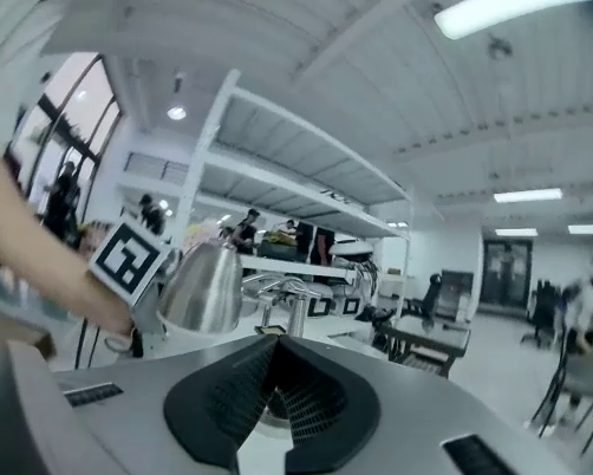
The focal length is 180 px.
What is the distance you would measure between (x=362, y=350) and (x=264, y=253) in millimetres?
1526

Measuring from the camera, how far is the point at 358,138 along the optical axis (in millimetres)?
2336

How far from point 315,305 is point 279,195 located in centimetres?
79.6

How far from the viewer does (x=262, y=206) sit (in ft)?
4.646

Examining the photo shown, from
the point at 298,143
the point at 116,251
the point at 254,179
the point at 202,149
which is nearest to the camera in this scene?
the point at 116,251

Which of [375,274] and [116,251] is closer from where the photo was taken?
[116,251]

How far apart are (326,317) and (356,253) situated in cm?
53.1

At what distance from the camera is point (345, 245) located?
128.6cm

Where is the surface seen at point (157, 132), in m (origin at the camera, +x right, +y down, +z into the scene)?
(-5.101, -4.011, 5.012)

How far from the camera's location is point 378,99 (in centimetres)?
162.3

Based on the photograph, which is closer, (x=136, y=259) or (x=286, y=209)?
(x=136, y=259)

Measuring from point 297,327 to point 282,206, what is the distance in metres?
1.138

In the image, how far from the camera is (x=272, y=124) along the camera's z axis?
3.268 feet

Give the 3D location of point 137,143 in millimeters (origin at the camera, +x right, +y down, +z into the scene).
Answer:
(-5750, -3560, 4686)

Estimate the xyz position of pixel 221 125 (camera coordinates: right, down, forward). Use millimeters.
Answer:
(-489, -758, 1027)

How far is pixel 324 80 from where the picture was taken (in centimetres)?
151.1

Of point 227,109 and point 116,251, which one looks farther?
point 227,109

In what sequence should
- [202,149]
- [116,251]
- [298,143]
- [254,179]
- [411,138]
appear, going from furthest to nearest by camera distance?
[411,138] > [298,143] > [254,179] > [202,149] > [116,251]

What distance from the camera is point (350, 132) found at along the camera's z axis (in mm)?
2245

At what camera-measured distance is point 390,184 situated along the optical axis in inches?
59.19

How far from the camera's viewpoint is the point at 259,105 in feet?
2.691

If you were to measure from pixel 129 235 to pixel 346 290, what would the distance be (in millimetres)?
1473

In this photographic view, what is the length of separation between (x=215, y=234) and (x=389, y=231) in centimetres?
133.2
